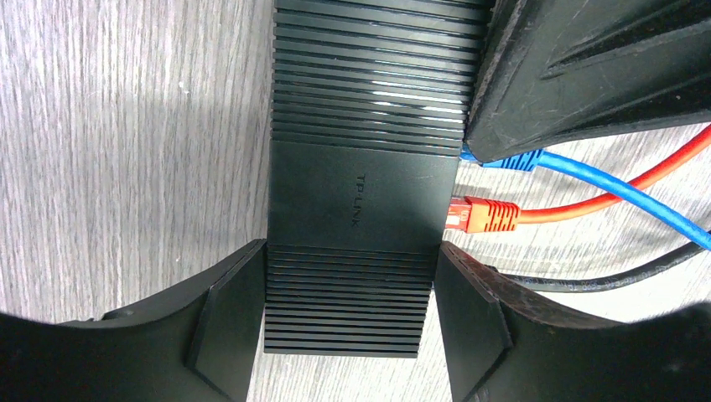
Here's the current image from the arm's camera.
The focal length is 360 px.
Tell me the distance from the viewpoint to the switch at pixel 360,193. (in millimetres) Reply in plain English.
The estimated depth of the switch at pixel 360,193 from the camera is 126mm.
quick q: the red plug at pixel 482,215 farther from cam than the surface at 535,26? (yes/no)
yes
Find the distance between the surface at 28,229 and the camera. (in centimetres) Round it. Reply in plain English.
The distance between the lens and the surface at 28,229 is 14cm.
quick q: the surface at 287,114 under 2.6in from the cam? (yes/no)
no
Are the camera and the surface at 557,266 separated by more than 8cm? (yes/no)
yes
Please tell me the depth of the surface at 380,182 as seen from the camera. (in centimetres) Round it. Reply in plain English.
Relative to the camera, the surface at 380,182 sits at a depth of 13cm.
